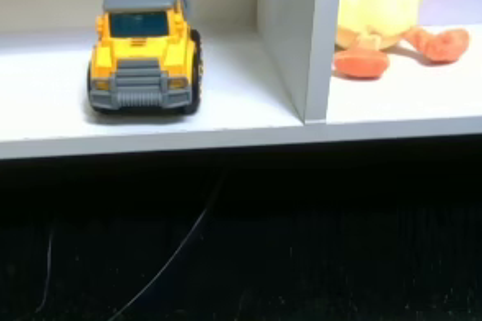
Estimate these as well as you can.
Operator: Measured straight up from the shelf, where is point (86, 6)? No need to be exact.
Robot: 17 mm
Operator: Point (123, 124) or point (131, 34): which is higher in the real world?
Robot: point (131, 34)
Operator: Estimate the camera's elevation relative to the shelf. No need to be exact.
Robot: 140 mm
